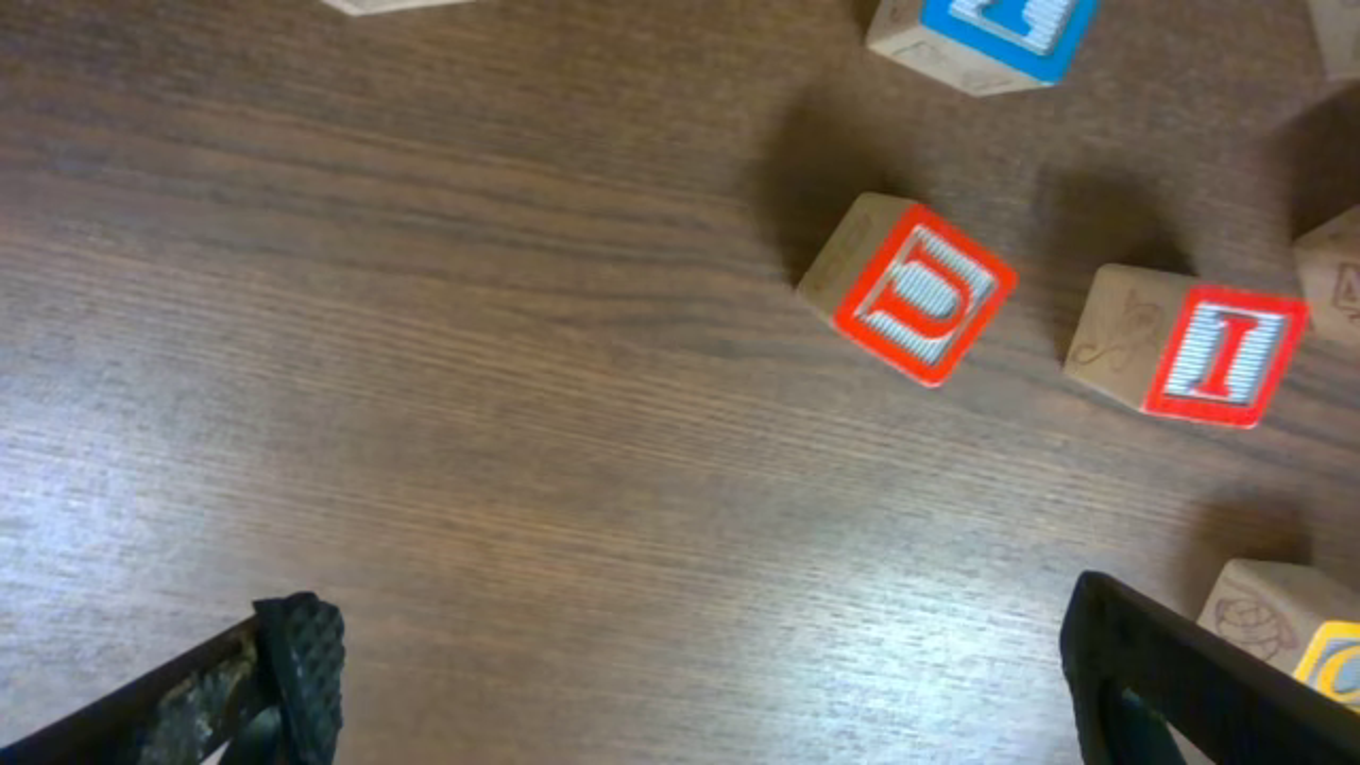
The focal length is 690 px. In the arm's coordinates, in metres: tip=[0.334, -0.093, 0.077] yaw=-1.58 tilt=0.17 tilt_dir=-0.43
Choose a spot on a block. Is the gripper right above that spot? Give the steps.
Block: pixel (908, 287)
Going straight down, the gripper lands at: (654, 413)
Offset right in the picture ≈ 0.052 m
Offset up in the picture ≈ 0.037 m
Picture right, in the arm's axes = (cos(yaw), sin(yaw)) = (cos(-1.58), sin(-1.58)) = (-0.009, -1.000)
Picture up, in the arm's axes = (-sin(yaw), cos(yaw)) = (1.000, -0.009)
Move = offset right × picture right + offset up × picture up = 0.052 × (-0.009, -1.000) + 0.037 × (1.000, -0.009) = (0.037, -0.052) m
Target = tip + move = (0.334, -0.093) + (0.037, -0.052) = (0.371, -0.145) m
Length of the move = √(0.037² + (-0.052)²) = 0.064 m
Lined up (within 0.02 m)? 0.064 ≥ 0.02, so no
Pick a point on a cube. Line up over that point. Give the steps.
Cube: pixel (993, 45)
Going straight down, the gripper lands at: (654, 413)
Offset right in the picture ≈ 0.062 m
Offset up in the picture ≈ 0.084 m
Picture right, in the arm's axes = (cos(yaw), sin(yaw)) = (cos(-1.58), sin(-1.58)) = (-0.009, -1.000)
Picture up, in the arm's axes = (-sin(yaw), cos(yaw)) = (1.000, -0.009)
Move = offset right × picture right + offset up × picture up = 0.062 × (-0.009, -1.000) + 0.084 × (1.000, -0.009) = (0.083, -0.063) m
Target = tip + move = (0.334, -0.093) + (0.083, -0.063) = (0.417, -0.156) m
Length of the move = √(0.083² + (-0.063)²) = 0.104 m
Lined up before the move (within 0.02 m)? 0.104 ≥ 0.02, so no
